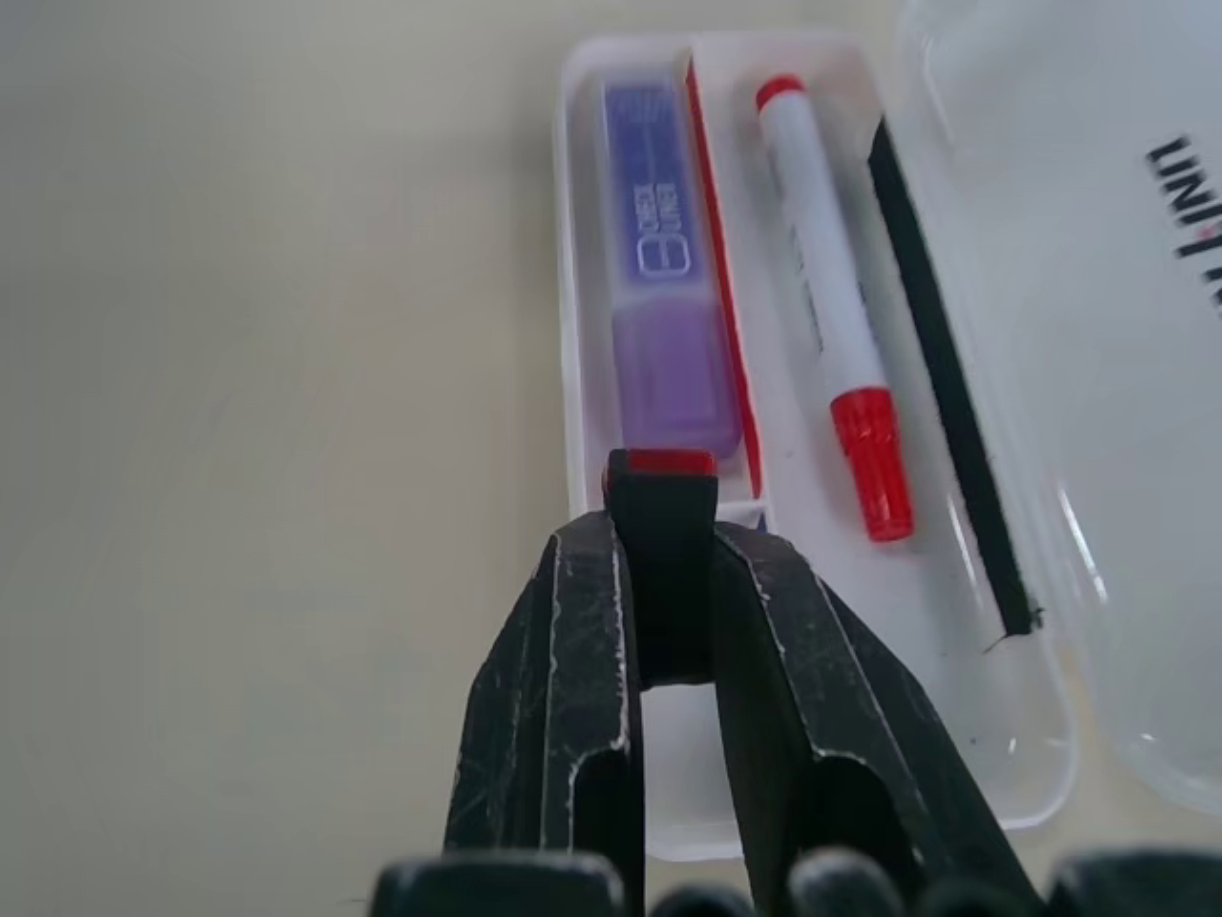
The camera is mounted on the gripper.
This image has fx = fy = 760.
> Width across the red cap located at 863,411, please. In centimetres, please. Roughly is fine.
1 cm
